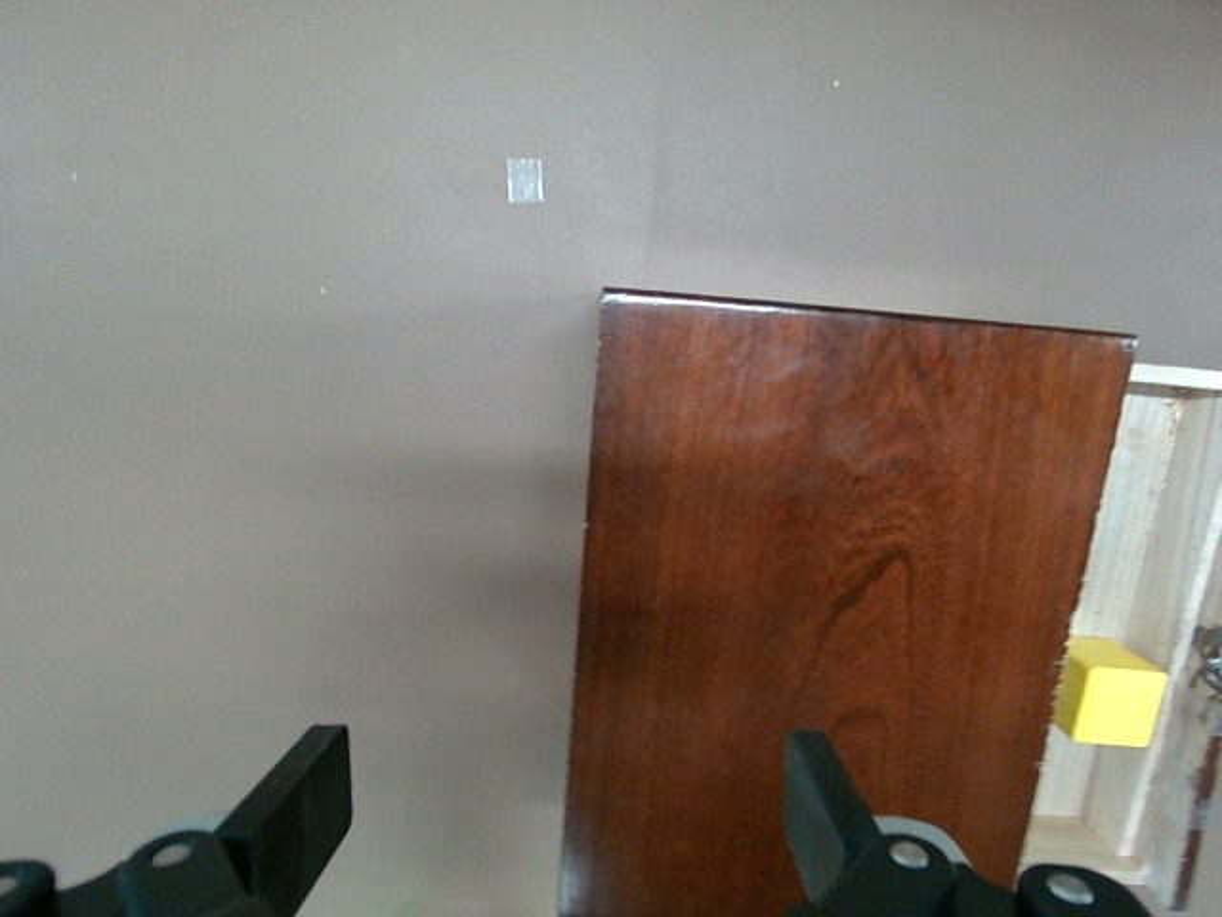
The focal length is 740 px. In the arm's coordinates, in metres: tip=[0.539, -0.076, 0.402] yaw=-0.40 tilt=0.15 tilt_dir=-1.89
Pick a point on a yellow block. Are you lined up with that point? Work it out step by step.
Yellow block: at (1110, 698)
Going straight down, the gripper lands at: (589, 500)
Offset right in the image ≈ 0.307 m
Offset up in the image ≈ -0.145 m
Image right, in the arm's axes = (cos(yaw), sin(yaw)) = (cos(-0.40), sin(-0.40)) = (0.921, -0.389)
Image up, in the arm's axes = (-sin(yaw), cos(yaw)) = (0.389, 0.921)
Move = offset right × image right + offset up × image up = 0.307 × (0.921, -0.389) + (-0.145) × (0.389, 0.921) = (0.226, -0.253) m
Target = tip + move = (0.539, -0.076) + (0.226, -0.253) = (0.765, -0.329) m
Distance to move = √(0.226² + (-0.253)²) = 0.339 m
Lined up (within 0.02 m)? 0.339 ≥ 0.02, so no
